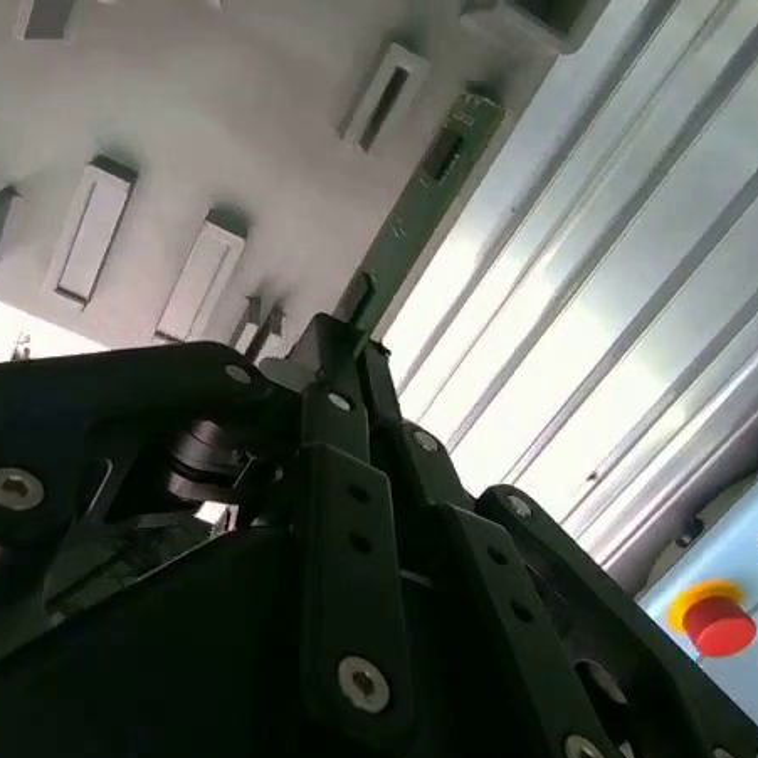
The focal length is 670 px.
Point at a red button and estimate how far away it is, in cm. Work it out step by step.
Location: (720, 629)
Edge pixels: (706, 598), (733, 654)
Size in the image = √((733 - 706)² + (654 - 598)²) = 62 px
Actual size ≈ 2.9 cm
Distance = focal length · actual size / size in the image = 670 · 2.9 / 62 = 31.3 cm
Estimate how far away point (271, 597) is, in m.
0.077
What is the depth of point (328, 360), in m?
0.137
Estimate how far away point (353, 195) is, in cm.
26.1
